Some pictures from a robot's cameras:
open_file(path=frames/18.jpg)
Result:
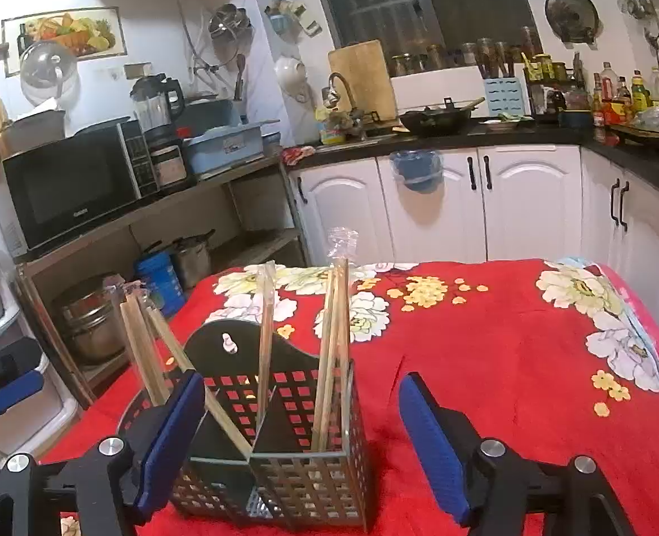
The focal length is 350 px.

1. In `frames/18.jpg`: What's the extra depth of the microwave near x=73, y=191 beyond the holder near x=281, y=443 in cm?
50.2
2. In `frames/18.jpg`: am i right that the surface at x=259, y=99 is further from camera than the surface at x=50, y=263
yes
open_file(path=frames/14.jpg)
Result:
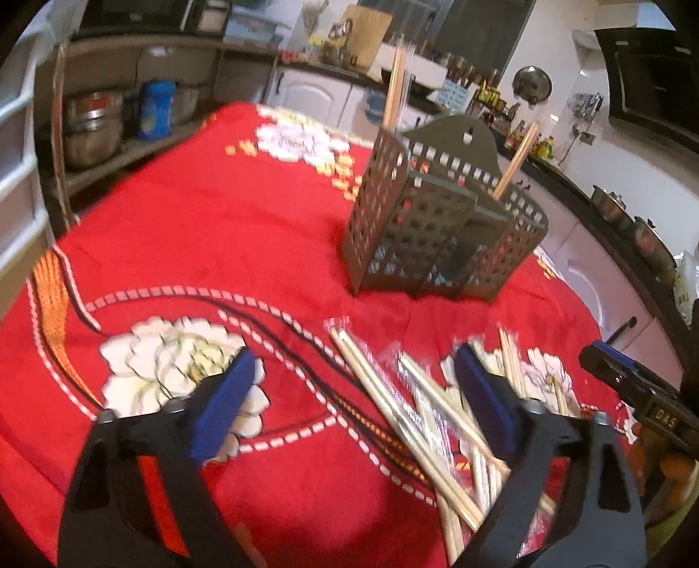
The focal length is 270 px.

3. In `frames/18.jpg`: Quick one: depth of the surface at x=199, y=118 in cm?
131.5
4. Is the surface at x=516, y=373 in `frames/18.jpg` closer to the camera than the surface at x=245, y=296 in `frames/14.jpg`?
no
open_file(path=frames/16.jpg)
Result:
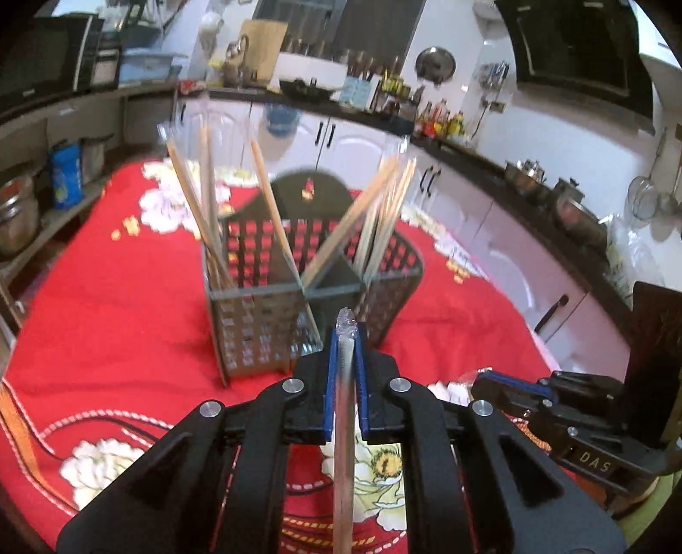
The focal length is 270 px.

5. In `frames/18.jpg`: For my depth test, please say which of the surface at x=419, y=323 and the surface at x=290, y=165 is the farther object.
surface at x=290, y=165
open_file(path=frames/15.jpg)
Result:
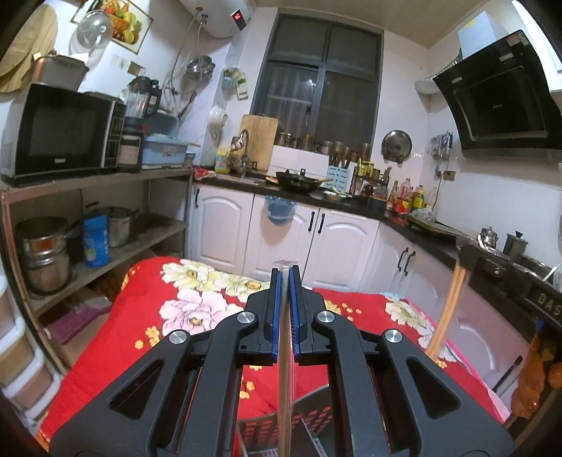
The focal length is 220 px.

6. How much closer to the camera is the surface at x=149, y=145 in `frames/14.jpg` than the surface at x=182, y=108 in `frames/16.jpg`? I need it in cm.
40.1
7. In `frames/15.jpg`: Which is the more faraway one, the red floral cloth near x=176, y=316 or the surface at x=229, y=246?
surface at x=229, y=246
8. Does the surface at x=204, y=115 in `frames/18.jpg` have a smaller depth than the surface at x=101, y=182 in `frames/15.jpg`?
no
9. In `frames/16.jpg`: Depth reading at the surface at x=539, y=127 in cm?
92.6
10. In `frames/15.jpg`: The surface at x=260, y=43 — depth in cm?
153.2
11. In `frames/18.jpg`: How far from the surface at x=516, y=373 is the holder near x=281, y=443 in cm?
24.7
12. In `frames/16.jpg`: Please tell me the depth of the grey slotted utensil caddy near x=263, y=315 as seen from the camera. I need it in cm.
17.5
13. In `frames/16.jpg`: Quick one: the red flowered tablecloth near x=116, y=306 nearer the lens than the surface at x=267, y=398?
no
